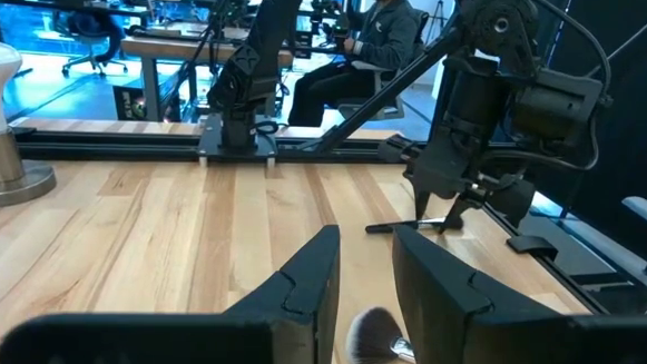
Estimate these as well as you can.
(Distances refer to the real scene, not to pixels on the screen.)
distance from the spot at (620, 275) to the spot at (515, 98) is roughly 213.9 centimetres
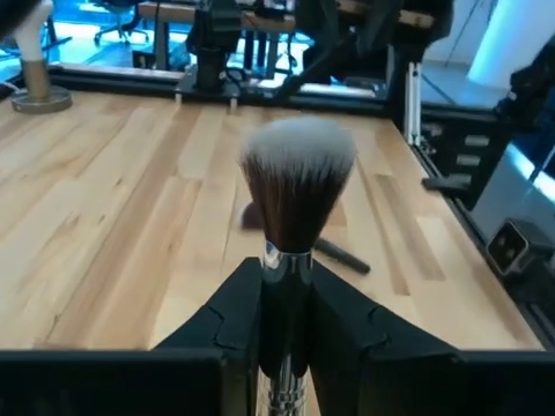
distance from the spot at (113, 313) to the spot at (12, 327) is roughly 7.6 centimetres
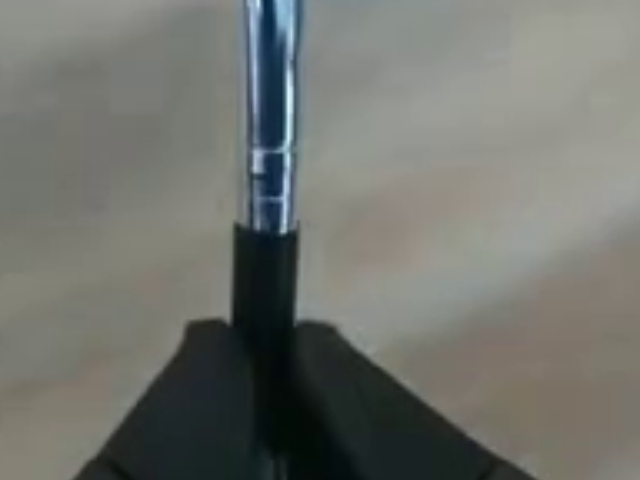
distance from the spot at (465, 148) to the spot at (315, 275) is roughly 2.6 centimetres
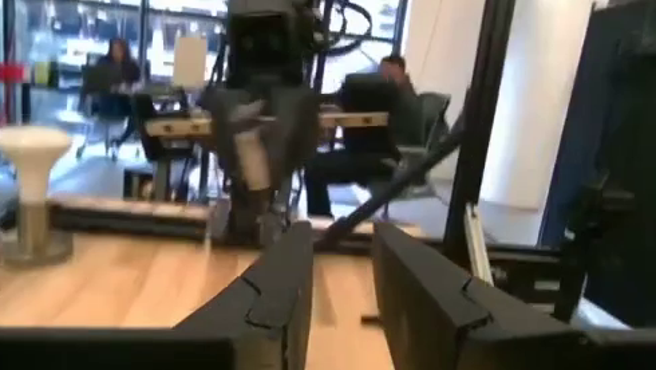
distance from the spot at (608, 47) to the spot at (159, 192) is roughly 256.9 centimetres
